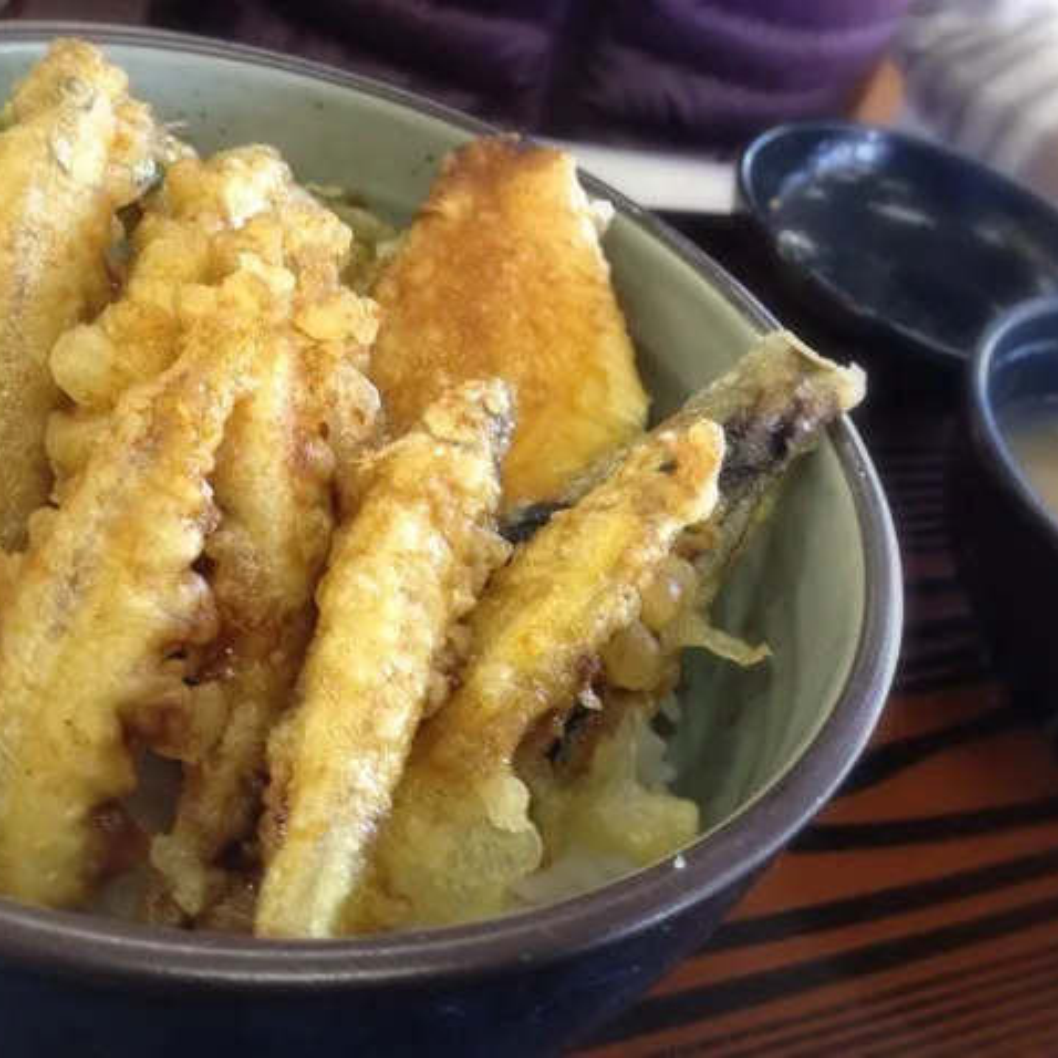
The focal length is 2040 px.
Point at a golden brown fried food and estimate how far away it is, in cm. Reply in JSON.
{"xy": [260, 567], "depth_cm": 28.6}
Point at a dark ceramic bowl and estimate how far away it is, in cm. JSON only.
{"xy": [910, 237], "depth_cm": 50.8}
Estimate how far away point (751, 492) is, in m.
0.327
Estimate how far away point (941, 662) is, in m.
0.397
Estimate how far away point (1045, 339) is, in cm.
42.6
